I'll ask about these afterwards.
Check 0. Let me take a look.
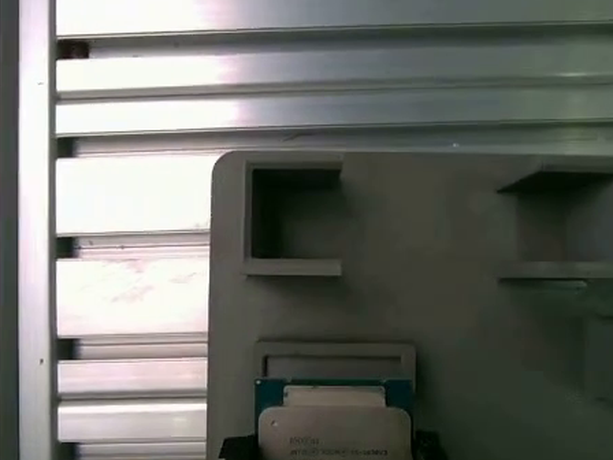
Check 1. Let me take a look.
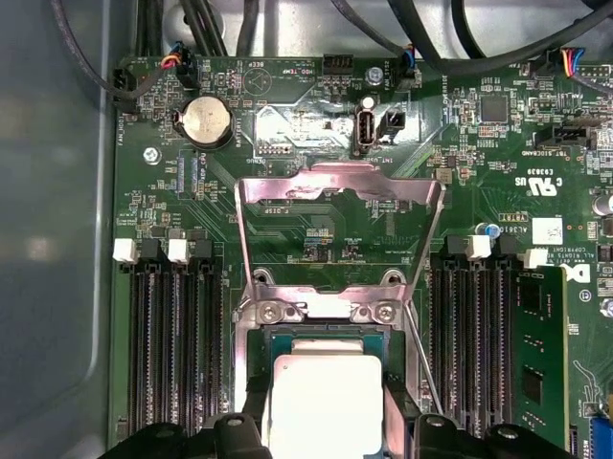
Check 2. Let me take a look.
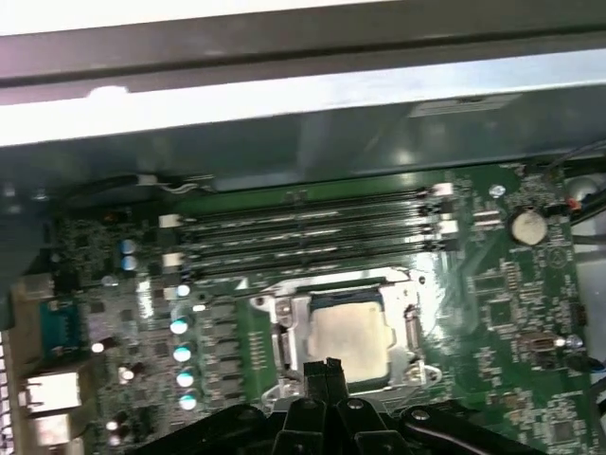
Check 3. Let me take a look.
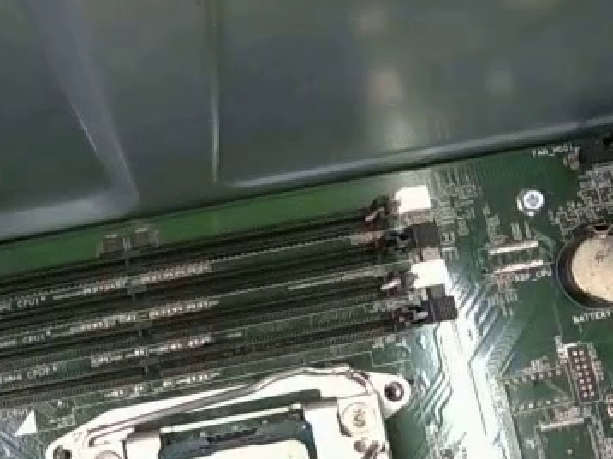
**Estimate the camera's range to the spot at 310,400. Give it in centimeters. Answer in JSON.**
{"result_cm": 18.5}

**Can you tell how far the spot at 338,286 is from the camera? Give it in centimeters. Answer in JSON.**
{"result_cm": 19.5}

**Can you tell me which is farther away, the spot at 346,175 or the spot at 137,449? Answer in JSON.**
{"result": "spot at 346,175"}

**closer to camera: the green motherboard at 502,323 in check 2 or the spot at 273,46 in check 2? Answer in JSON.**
{"result": "spot at 273,46 in check 2"}

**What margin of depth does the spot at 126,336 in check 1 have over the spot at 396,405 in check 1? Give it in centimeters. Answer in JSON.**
{"result_cm": 2.9}

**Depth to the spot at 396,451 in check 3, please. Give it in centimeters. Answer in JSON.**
{"result_cm": 18.9}

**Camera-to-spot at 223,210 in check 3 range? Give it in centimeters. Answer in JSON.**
{"result_cm": 19.8}

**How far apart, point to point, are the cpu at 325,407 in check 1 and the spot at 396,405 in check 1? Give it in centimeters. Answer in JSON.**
{"result_cm": 3.0}

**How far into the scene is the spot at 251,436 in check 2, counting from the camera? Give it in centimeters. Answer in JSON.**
{"result_cm": 10.3}

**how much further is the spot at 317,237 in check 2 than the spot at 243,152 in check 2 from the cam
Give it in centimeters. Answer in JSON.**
{"result_cm": 6.8}

